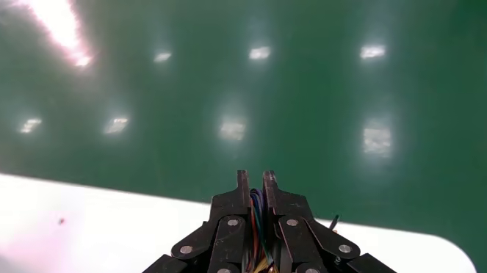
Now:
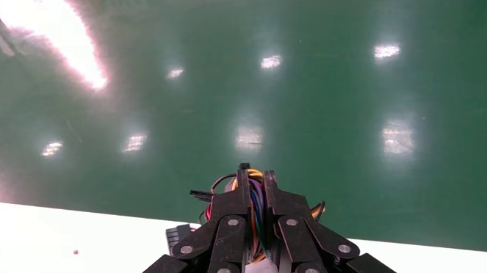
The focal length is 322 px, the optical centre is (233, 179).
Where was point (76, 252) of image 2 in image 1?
[61, 221]
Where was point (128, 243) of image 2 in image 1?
[114, 214]
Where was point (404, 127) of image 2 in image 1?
[380, 126]
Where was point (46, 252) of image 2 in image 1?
[32, 219]
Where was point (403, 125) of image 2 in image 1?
[380, 124]
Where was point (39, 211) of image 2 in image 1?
[25, 181]
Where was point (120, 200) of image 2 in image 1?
[101, 180]
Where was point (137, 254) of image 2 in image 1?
[122, 224]
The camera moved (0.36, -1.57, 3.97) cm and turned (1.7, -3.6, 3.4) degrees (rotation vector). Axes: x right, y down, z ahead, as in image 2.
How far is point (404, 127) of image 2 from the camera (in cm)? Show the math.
Same point in image 1: (380, 126)
Lens distortion: small
With the camera's turn undone = (380, 126) rotated by (-1.7, 3.6, -3.4) degrees = (401, 125)
Shift in x = 401 - 404 = -3 px, too small to triangulate
Estimated depth ≈ 149.8 cm
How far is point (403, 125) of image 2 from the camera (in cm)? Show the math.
Same point in image 1: (380, 124)
Lens distortion: small
With the camera's turn undone = (380, 124) rotated by (-1.7, 3.6, -3.4) degrees = (401, 123)
Shift in x = 401 - 403 = -2 px, too small to triangulate
Estimated depth ≈ 150.6 cm
